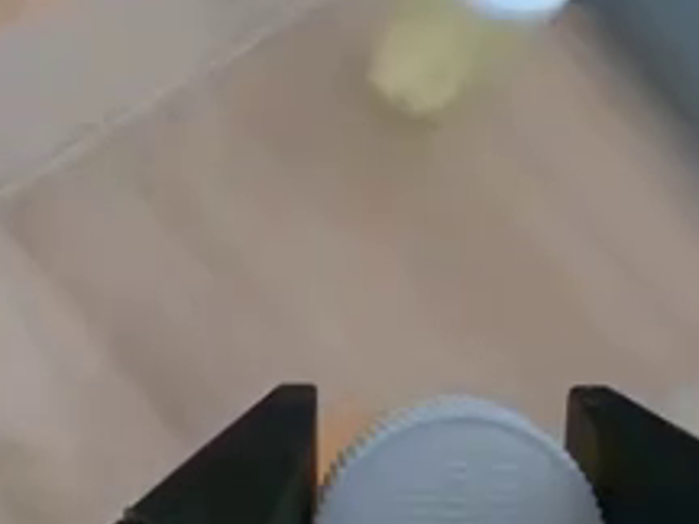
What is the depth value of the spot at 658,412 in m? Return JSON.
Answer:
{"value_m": 0.231}
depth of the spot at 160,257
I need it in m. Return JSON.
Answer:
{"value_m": 0.215}
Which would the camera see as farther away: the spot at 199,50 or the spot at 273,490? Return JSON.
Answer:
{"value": "spot at 199,50"}
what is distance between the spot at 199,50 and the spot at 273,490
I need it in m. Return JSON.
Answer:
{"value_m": 0.158}
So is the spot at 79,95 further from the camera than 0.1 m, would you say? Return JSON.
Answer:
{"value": true}
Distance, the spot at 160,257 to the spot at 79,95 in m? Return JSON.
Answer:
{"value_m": 0.038}
